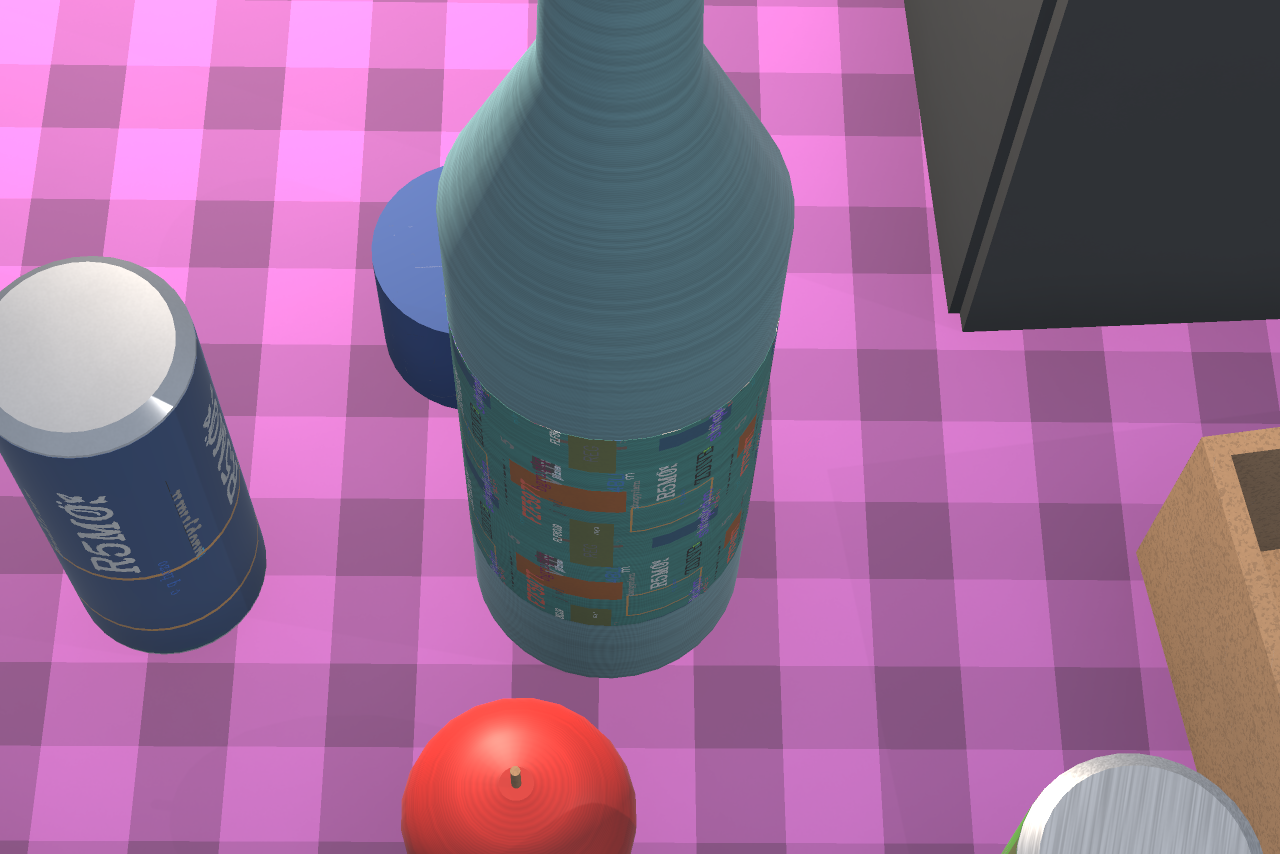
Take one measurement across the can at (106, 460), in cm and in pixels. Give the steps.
Real size ≈ 5.1 cm
Endpoints: (20, 489), (225, 422)
Apparent size = √((225 − 20)² + (489 − 422)²) = 216 px
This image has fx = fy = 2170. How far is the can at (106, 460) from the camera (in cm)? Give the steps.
Depth = focal length × real size ÷ apparent size = 2170 × 5.1 ÷ 216 = 51.2 cm
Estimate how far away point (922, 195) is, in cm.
68.3
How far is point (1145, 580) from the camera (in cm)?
62.3
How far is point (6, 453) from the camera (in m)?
0.505
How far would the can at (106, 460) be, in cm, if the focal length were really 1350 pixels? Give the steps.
Depth = focal length × real size ÷ apparent size = 1350 × 5.1 ÷ 216 = 31.9 cm
